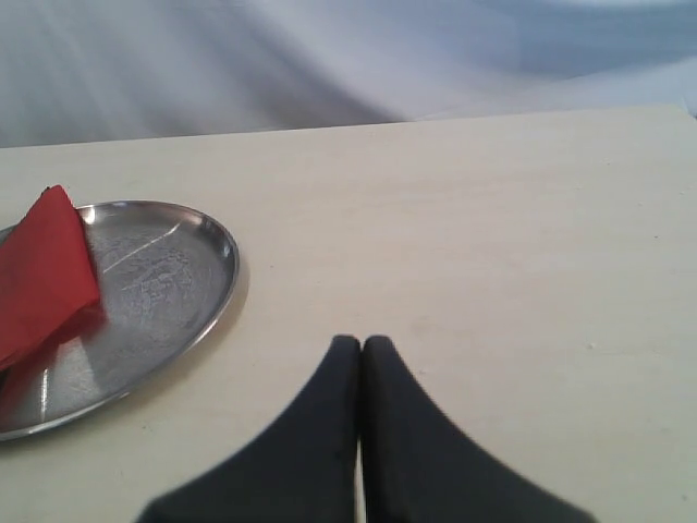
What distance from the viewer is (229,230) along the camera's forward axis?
499mm

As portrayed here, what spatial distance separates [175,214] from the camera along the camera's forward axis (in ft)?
1.636

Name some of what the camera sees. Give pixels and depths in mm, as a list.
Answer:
- tray (174, 282): 433 mm

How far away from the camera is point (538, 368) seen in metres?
0.341

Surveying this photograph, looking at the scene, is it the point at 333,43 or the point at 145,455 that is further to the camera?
the point at 333,43

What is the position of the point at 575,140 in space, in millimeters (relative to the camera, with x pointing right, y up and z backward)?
(257, 112, -610)

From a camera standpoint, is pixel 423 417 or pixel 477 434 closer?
pixel 423 417

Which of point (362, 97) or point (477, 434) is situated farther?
point (362, 97)

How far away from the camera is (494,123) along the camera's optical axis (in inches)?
26.04

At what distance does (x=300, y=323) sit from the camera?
1.278 feet

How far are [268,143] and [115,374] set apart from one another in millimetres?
369

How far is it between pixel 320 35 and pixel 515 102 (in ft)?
1.280

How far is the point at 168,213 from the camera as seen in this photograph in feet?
1.647

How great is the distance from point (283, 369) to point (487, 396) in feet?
0.426

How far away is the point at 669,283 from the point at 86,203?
1.761ft

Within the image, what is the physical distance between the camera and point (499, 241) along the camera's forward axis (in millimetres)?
457

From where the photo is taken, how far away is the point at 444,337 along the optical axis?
0.369 metres

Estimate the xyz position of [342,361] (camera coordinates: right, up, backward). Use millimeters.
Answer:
(-1, -24, -106)
